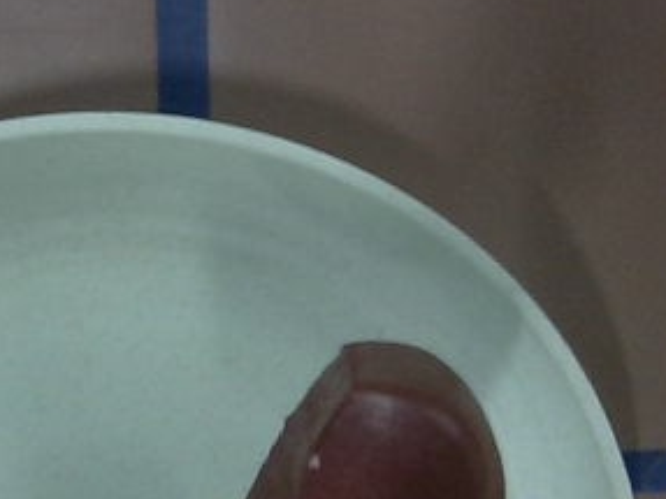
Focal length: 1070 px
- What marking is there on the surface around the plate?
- Blue stripes
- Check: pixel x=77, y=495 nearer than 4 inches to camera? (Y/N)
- N
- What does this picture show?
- It shows part of a pale green round plate on a brownish surface with blue stripes, with a shiny, dark reddish-brown rounded object at the bottom of the view.
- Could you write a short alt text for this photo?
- A dark reddish-brown rounded object on a pale green plate, seen from above.
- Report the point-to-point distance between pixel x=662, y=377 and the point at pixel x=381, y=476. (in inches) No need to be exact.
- 4 inches
